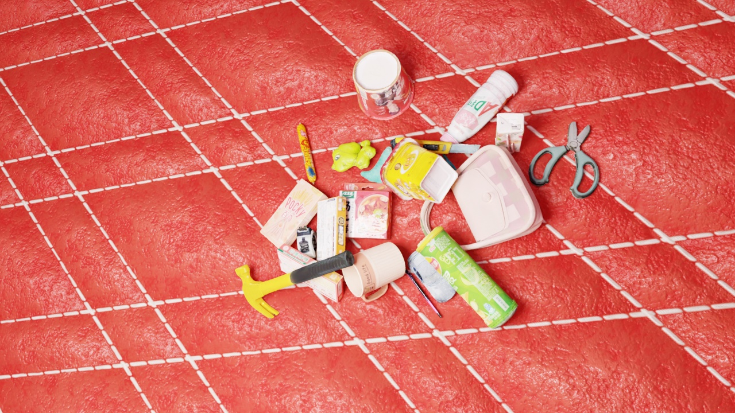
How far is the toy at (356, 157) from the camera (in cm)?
120.1
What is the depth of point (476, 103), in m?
1.111
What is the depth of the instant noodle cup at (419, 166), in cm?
109.0
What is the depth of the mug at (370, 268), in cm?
107.9
